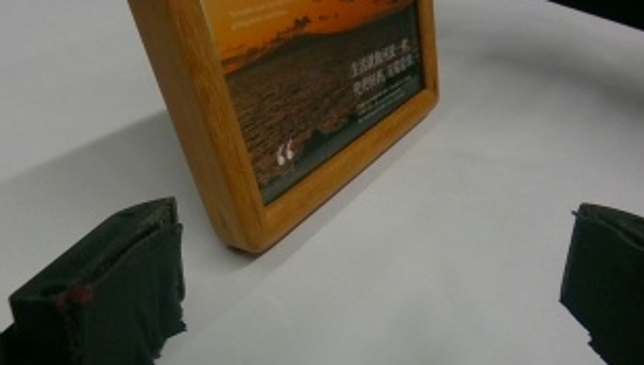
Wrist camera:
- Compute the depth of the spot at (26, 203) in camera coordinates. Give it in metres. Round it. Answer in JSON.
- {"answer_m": 0.19}
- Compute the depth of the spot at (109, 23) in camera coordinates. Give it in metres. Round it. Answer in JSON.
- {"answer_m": 0.33}
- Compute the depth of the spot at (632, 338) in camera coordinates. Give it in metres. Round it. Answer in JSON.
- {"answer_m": 0.07}
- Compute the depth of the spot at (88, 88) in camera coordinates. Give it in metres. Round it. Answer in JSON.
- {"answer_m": 0.26}
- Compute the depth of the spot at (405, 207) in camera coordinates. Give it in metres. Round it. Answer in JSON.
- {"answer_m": 0.22}
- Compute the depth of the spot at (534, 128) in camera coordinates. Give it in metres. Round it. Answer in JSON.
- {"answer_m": 0.29}
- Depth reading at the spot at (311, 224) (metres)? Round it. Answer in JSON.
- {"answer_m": 0.20}
